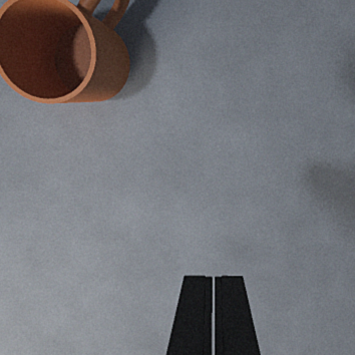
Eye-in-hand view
measured depth of the mug at (60,44) ... 27.3 cm
the spot at (54,194) range from camera ... 31.4 cm
real distance the mug at (60,44) to the spot at (333,191) ... 27.4 cm
camera-nearest of the spot at (85,131) and the spot at (11,72) ... the spot at (11,72)
estimated depth of the spot at (333,191) ... 27.6 cm
real distance the spot at (18,156) to the spot at (85,131) ... 7.0 cm
sensor-to-spot at (156,150) distance ... 28.9 cm
